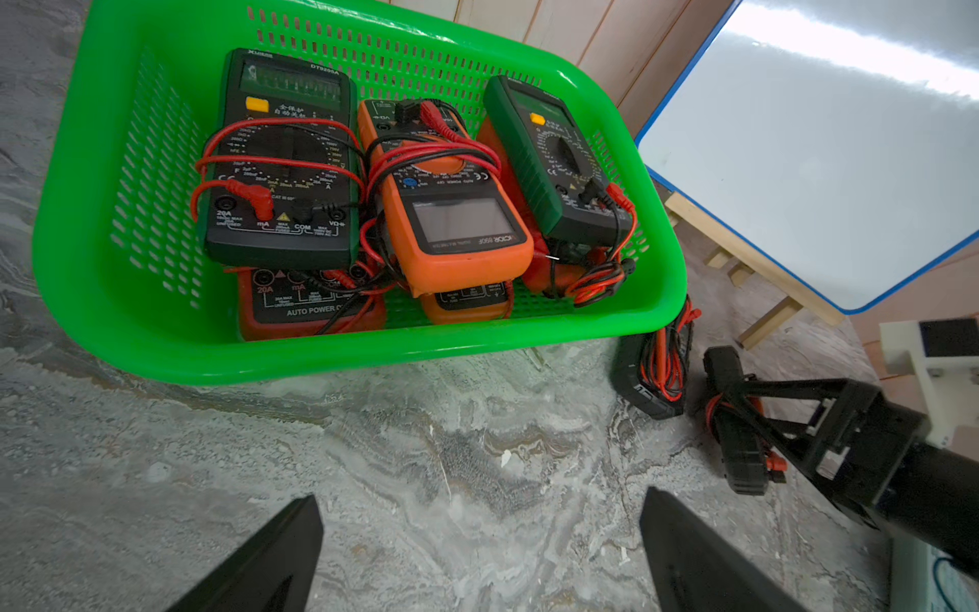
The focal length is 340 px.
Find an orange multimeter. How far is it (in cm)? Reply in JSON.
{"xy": [481, 302], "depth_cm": 26.6}
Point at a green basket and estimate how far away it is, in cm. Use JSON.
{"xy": [140, 300], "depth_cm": 16.2}
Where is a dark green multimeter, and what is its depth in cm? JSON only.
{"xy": [562, 179], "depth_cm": 25.0}
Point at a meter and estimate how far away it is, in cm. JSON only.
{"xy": [304, 234], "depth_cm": 19.1}
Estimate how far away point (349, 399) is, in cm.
24.2
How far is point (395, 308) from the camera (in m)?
0.276
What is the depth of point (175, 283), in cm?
19.4
